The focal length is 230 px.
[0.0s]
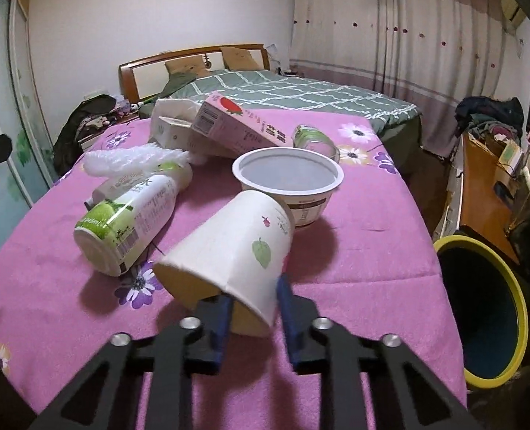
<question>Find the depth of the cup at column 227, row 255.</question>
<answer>It's about 10.9 centimetres away.</answer>
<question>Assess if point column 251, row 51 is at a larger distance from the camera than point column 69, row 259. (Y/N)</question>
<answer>Y</answer>
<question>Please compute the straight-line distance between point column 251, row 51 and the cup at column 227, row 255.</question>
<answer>The distance is about 318.3 centimetres.</answer>
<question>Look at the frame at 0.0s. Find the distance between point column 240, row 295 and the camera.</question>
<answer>Roughly 9.6 centimetres from the viewpoint.</answer>
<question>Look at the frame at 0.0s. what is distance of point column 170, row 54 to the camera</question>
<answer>It's 181.5 centimetres away.</answer>
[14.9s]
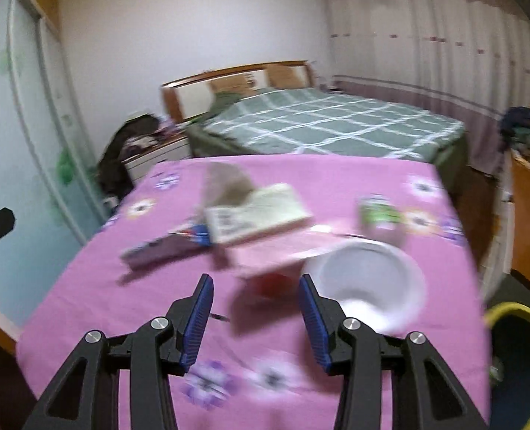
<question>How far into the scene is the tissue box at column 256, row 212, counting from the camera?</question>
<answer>I'd say 28.4 centimetres.</answer>
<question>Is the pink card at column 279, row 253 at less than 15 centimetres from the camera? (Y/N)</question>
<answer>N</answer>
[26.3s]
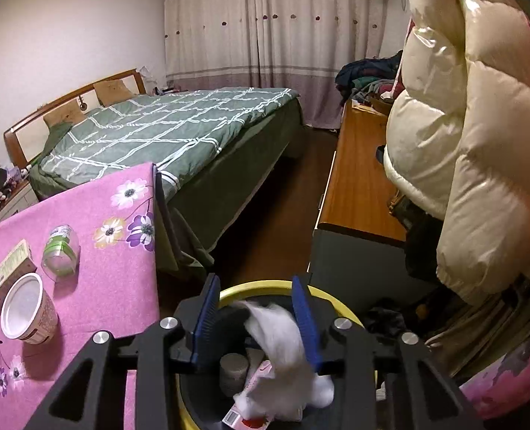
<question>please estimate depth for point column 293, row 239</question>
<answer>135.1 centimetres from the camera.</answer>
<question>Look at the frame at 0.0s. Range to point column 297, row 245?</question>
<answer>19.4 centimetres, roughly.</answer>
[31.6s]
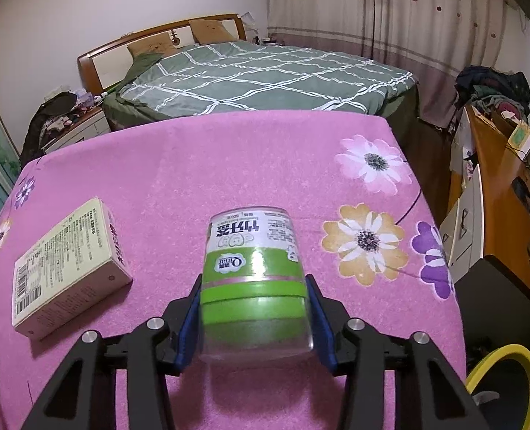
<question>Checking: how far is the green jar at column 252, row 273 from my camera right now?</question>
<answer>Close to 8.7 centimetres.</answer>
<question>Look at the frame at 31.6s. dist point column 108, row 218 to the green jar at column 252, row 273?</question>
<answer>My estimate is 13.5 centimetres.</answer>
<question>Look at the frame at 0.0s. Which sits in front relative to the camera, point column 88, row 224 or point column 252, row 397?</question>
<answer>It's point column 252, row 397.</answer>
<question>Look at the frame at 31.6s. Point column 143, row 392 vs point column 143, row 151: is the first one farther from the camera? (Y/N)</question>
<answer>N</answer>
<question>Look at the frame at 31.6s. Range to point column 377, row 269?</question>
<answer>Point column 377, row 269 sits about 13.3 centimetres away.</answer>
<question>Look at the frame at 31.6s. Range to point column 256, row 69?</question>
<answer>Somewhere near 119.0 centimetres.</answer>
